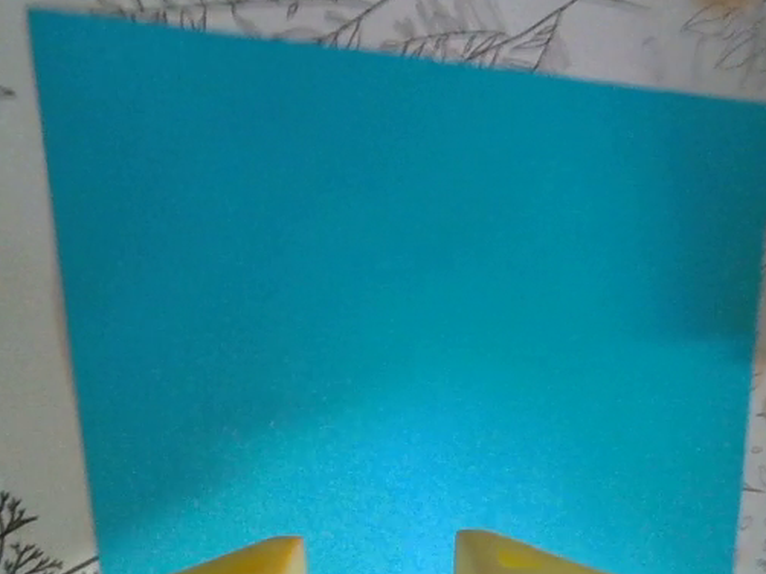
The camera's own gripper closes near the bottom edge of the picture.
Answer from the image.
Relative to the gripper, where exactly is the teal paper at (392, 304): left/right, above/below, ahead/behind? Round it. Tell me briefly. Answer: 0.00 metres right, 0.03 metres up and 0.04 metres forward, gripper frame.
